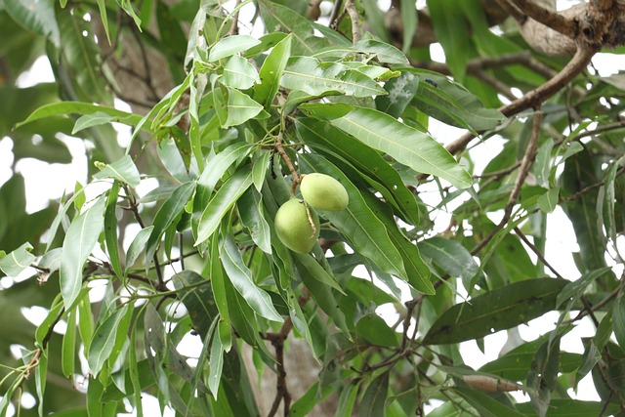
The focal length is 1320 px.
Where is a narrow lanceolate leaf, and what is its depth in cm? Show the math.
Pixel: (495, 312)
Edges: (423, 341), (567, 282)
Size in the image = √((567 - 423)² + (341 - 282)²) = 156 px
Actual size ≈ 22.2 cm
Distance from the camera = focal length × actual size / size in the image = 1320 × 22.2 / 156 = 187.8 cm
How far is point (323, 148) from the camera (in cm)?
147.9
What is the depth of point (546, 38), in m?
2.087
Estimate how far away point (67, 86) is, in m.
2.354
